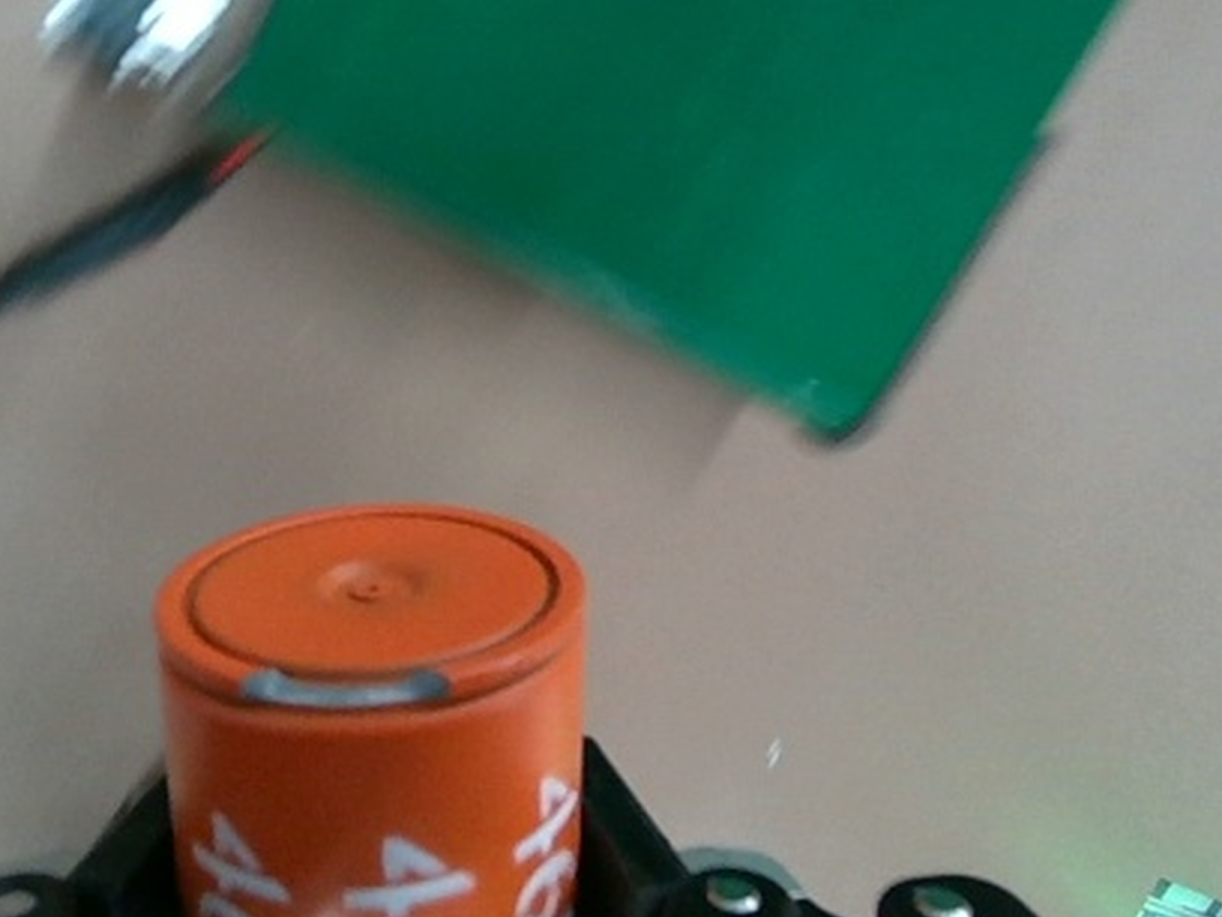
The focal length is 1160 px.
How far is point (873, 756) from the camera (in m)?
0.38
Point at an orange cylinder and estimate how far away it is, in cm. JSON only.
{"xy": [372, 663], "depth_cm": 10.5}
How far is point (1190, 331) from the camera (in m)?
0.36
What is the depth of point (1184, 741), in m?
0.43
